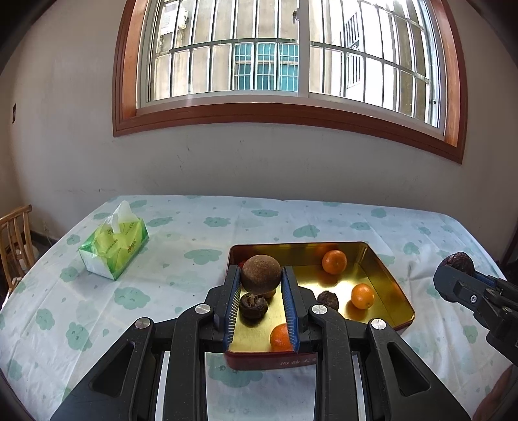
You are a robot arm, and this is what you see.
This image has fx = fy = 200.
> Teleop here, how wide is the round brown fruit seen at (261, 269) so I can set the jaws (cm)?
Something like 2.3 centimetres.
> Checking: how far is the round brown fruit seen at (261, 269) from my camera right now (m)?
Somewhere near 0.113 metres.
